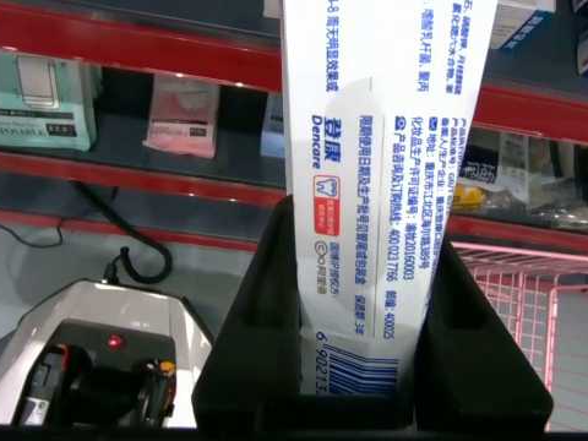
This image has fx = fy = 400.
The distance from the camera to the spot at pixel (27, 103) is 651 mm.
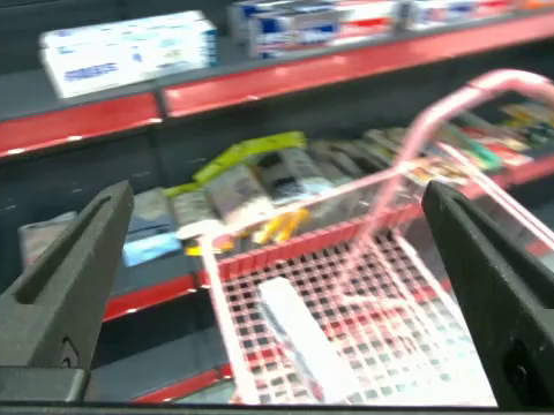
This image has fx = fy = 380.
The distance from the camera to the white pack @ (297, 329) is 550 mm.
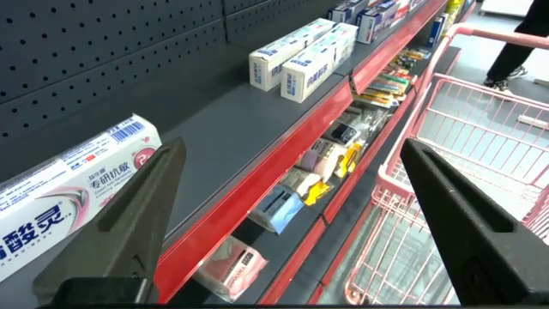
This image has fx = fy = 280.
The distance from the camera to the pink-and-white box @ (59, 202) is 253 mm.
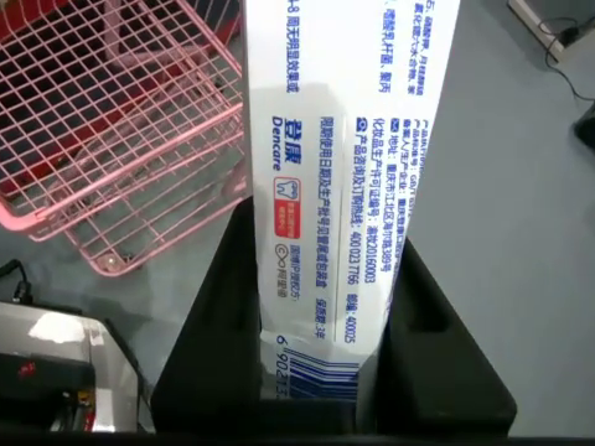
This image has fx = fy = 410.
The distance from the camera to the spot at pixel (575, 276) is 1490 mm.
